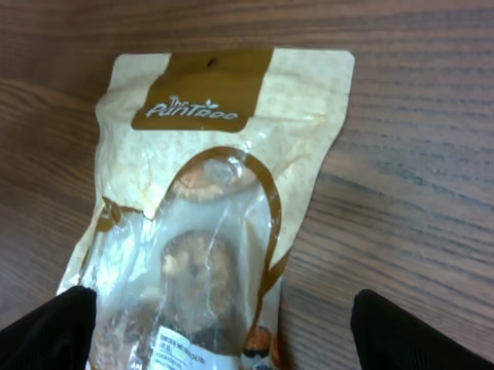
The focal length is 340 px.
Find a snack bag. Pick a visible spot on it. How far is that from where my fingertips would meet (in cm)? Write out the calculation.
Where the fingertips would meet: at (224, 306), depth ≈ 9.5 cm
Snack bag: at (220, 119), depth ≈ 17.7 cm
Ahead = object depth - fingertip depth = 17.7 - 9.5 = 8.2 cm
Right of the fingertips ≈ -0.2 cm
Down from the fingertips ≈ -6.9 cm
Straight-line distance = √(ahead² + right² + down²) = √(8.2² + (-0.2)² + (-6.9)²) = 10.7 cm
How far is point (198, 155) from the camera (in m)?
0.177
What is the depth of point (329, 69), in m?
0.181
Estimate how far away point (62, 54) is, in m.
0.258
